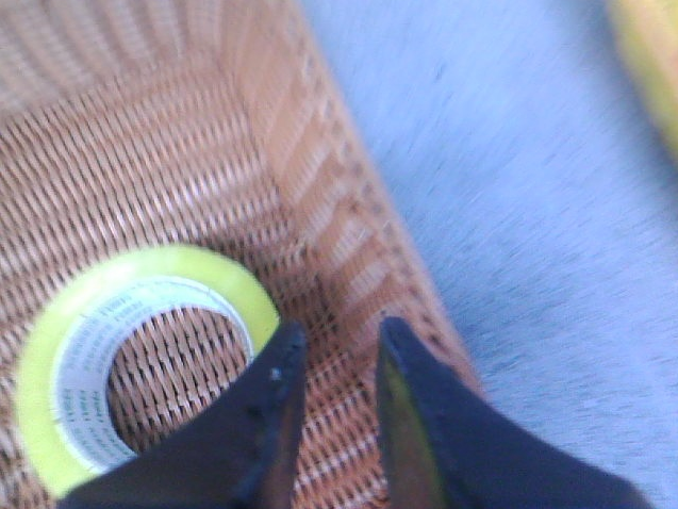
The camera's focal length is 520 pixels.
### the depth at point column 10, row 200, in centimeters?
28.2 centimeters.

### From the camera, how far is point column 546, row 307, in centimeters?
29.4 centimeters.

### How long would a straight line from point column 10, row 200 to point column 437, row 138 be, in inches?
9.5 inches.

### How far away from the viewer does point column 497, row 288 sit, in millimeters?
296 millimeters.

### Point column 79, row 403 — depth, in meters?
0.227 meters.

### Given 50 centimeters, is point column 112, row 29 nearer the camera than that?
Yes.

